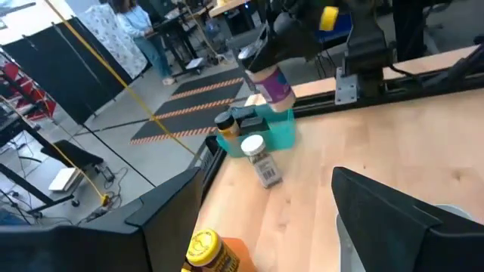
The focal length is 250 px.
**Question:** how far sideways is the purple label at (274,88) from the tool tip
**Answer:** Right 1.5 inches

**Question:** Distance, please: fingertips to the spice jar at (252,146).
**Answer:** Approximately 13.7 inches

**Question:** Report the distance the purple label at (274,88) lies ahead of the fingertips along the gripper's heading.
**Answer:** Approximately 11.7 inches

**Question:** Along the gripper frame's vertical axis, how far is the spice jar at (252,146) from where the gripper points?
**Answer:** Down 4.5 inches

